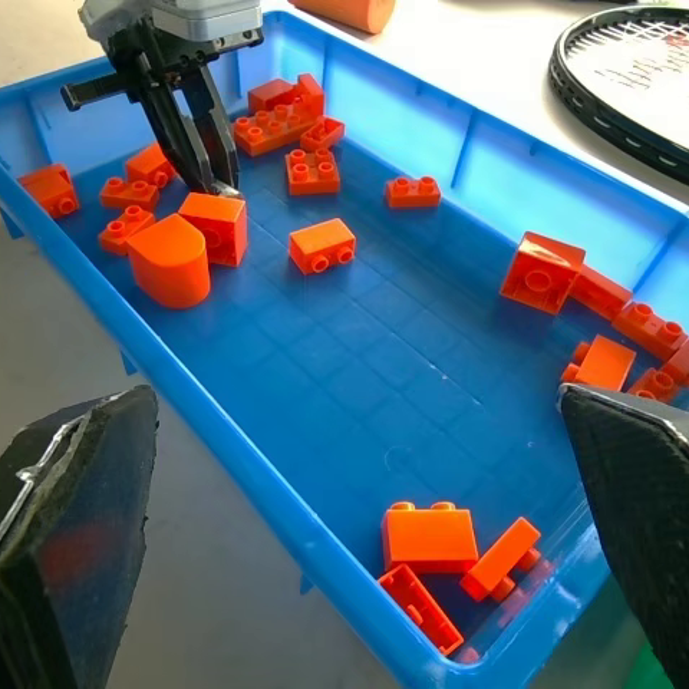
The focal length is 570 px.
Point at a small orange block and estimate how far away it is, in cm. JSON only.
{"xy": [323, 244], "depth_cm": 29.2}
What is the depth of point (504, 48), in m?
0.489
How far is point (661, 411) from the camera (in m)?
0.076
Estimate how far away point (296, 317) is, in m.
0.281
